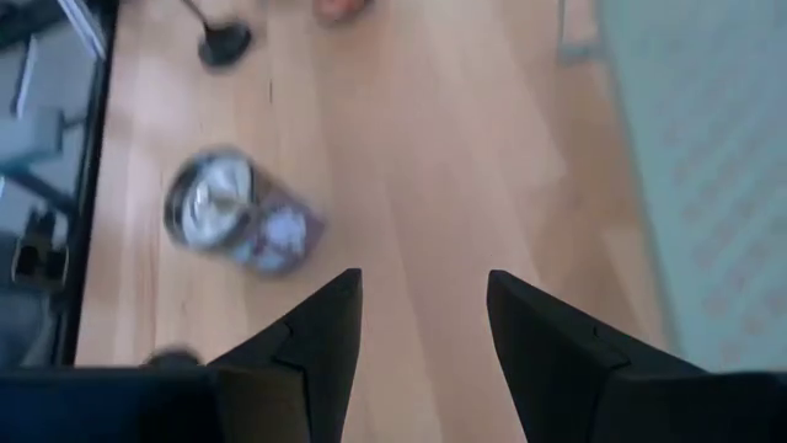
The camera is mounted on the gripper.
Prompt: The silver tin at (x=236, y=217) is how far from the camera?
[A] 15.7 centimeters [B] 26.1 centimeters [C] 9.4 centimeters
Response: [B] 26.1 centimeters

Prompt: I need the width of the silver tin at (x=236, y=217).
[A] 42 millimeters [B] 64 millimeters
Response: [B] 64 millimeters

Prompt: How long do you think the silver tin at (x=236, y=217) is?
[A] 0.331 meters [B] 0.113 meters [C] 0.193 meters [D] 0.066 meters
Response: [B] 0.113 meters

